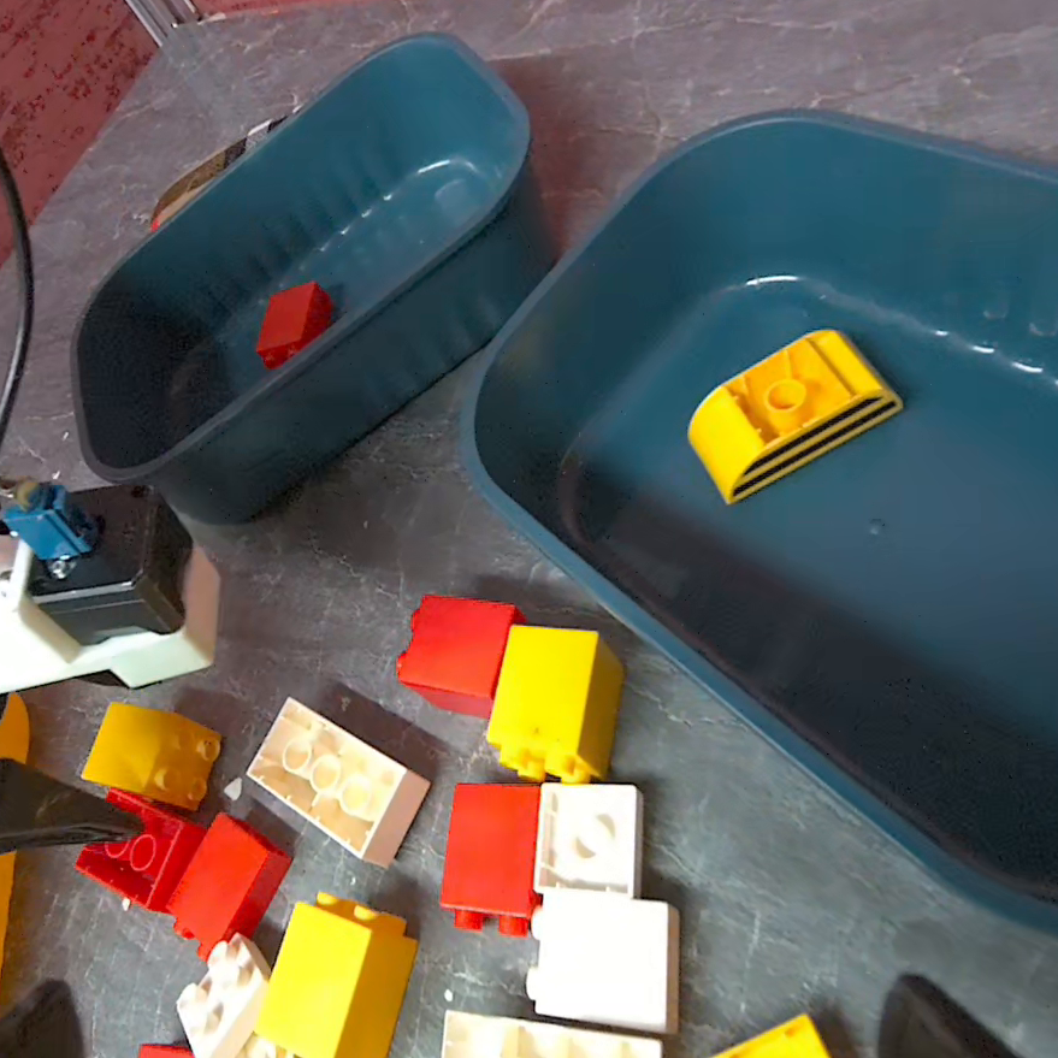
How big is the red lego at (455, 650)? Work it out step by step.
Physical size ≈ 3.7 cm
Opposite edges: (437, 705), (473, 601)
Apparent size = √((473 - 437)² + (705 - 601)²) = 110 px
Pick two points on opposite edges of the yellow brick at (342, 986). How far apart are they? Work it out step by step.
Physical size ≈ 4.2 cm
Opposite edges: (276, 966), (401, 1005)
Apparent size = √((401 - 276)² + (1005 - 966)²) = 131 px
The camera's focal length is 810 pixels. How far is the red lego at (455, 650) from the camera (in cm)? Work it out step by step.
Distance from the camera = focal length × physical size / apparent size = 810 × 3.7 / 110 = 27.2 cm
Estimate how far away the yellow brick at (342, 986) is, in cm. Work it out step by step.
Distance from the camera = focal length × physical size / apparent size = 810 × 4.2 / 131 = 26.0 cm
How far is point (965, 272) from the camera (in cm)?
26.0
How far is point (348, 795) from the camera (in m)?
0.292
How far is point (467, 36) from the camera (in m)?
0.509
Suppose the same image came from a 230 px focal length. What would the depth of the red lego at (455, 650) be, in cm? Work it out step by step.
Distance from the camera = focal length × physical size / apparent size = 230 × 3.7 / 110 = 7.7 cm
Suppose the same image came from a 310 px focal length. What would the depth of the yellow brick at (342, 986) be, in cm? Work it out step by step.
Distance from the camera = focal length × physical size / apparent size = 310 × 4.2 / 131 = 9.9 cm
